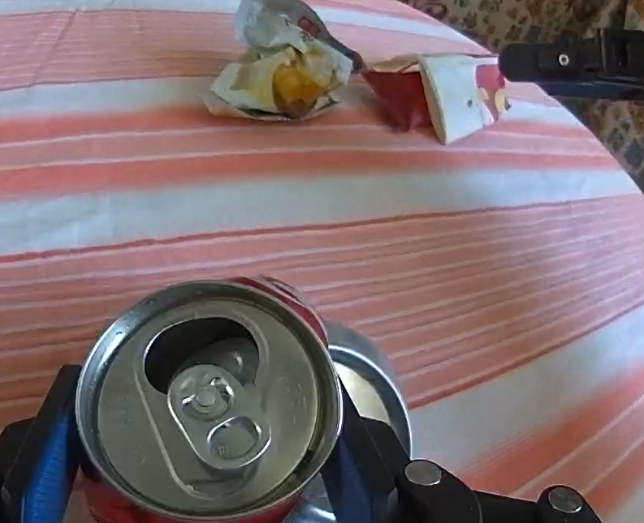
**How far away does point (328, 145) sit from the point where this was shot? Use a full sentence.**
The depth of point (328, 145) is 8.6 inches.

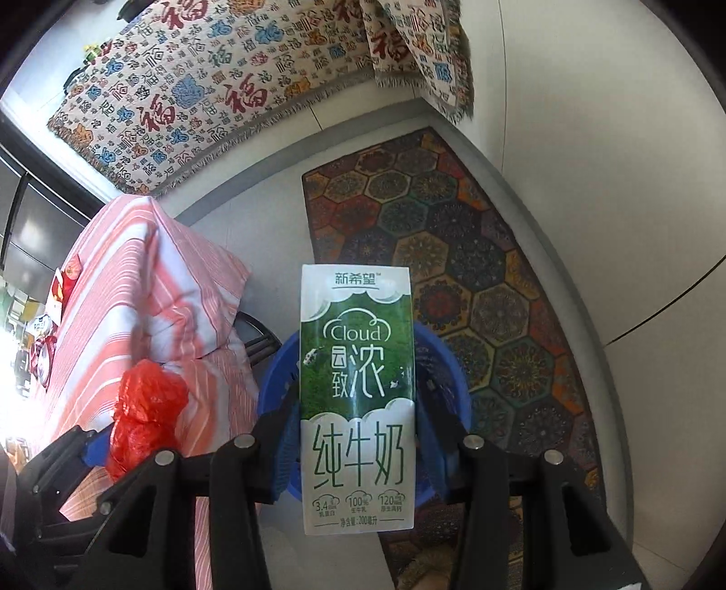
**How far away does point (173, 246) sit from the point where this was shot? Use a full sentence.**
The depth of point (173, 246) is 10.6 inches.

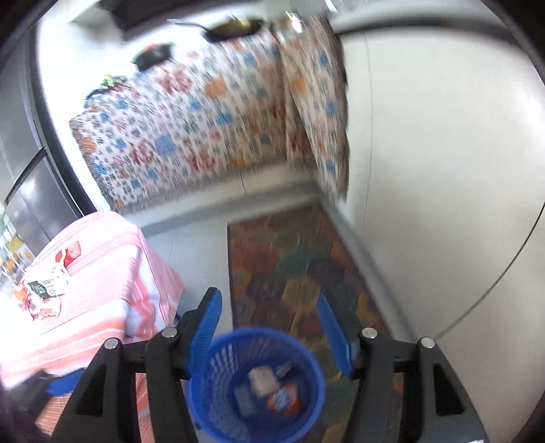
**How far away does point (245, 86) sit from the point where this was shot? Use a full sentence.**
The depth of point (245, 86) is 23.4 inches.

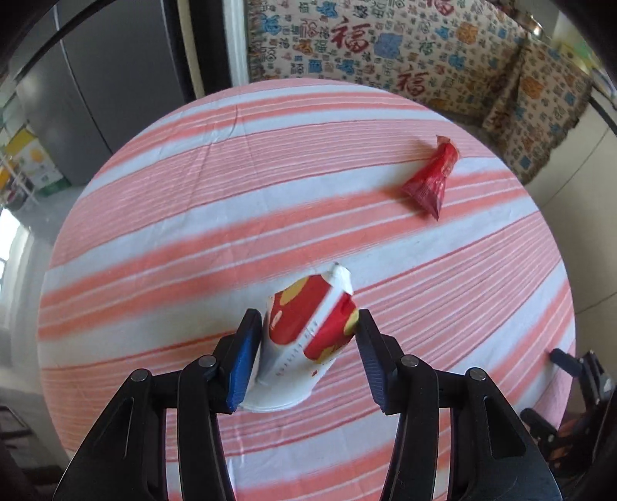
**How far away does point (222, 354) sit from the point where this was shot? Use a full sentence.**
The depth of point (222, 354) is 3.2 inches.

